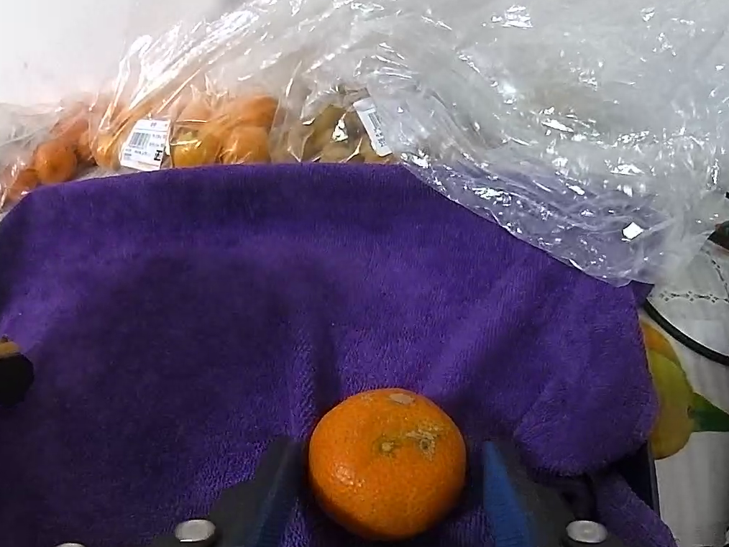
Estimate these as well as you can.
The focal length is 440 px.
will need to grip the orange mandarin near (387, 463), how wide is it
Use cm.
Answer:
4 cm.
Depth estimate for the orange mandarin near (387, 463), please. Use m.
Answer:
0.10 m.
